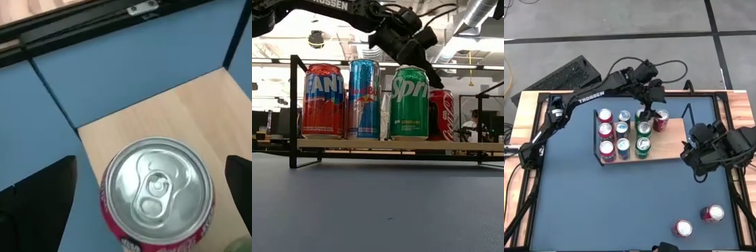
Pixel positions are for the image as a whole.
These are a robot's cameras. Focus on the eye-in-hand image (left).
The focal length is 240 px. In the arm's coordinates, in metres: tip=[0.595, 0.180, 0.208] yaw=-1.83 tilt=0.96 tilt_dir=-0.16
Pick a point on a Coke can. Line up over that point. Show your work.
Coke can: pixel (157, 194)
Going straight down, the gripper lands at: (154, 181)
Gap right in the image ≈ 0.001 m
Gap up in the image ≈ -0.007 m
Image right, in the arm's axes = (cos(yaw), sin(yaw)) = (cos(-1.83), sin(-1.83)) = (-0.256, -0.967)
Image up, in the arm's axes = (-sin(yaw), cos(yaw)) = (0.967, -0.256)
Move = gap right × image right + gap up × image up = 0.001 × (-0.256, -0.967) + (-0.007) × (0.967, -0.256) = (-0.007, 0.001) m
Goal = tip + move = (0.595, 0.180) + (-0.007, 0.001) = (0.588, 0.181) m
Distance to move = √((-0.007)² + 0.001²) = 0.007 m
Lined up before moving (within 0.02 m)? 0.007 < 0.02, so yes
